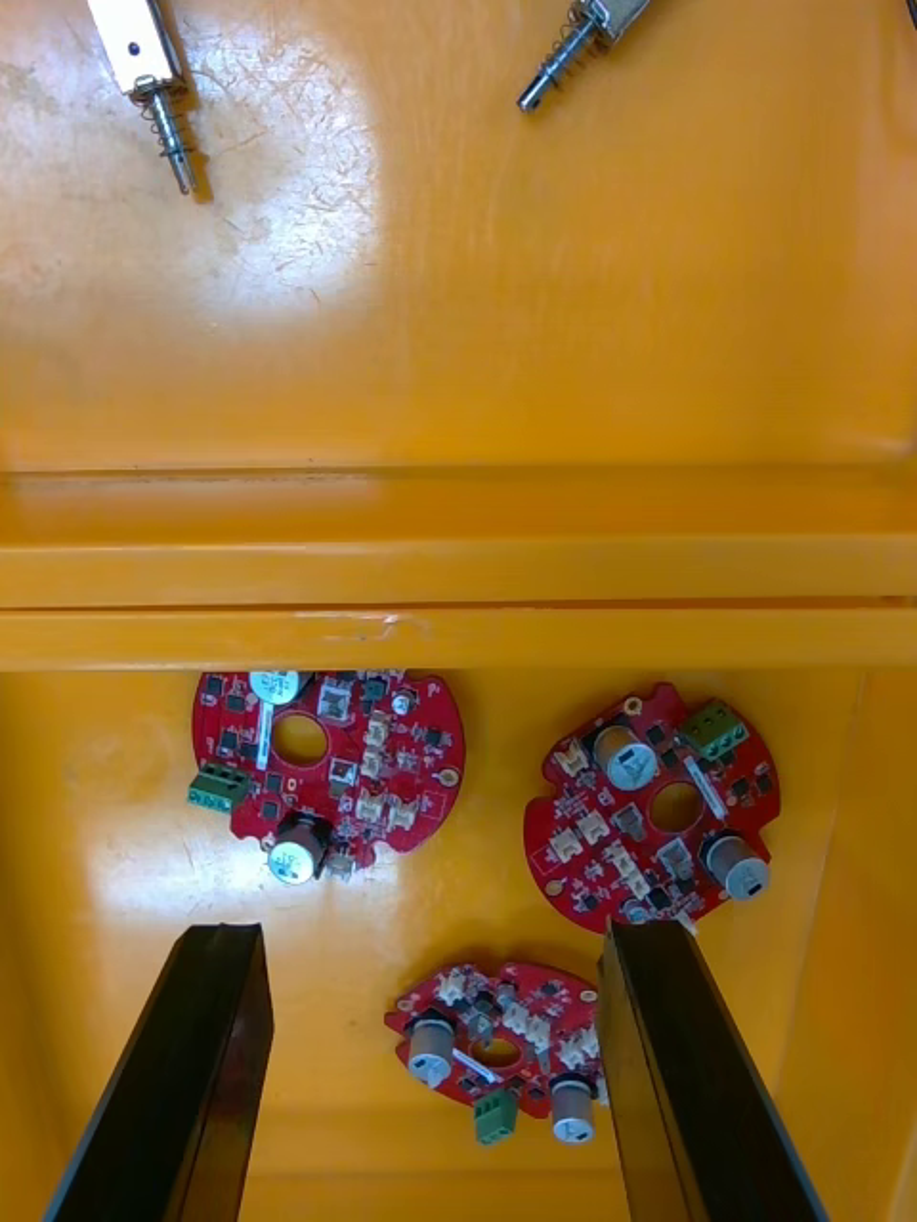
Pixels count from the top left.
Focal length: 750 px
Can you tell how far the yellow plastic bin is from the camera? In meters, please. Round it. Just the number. 0.22
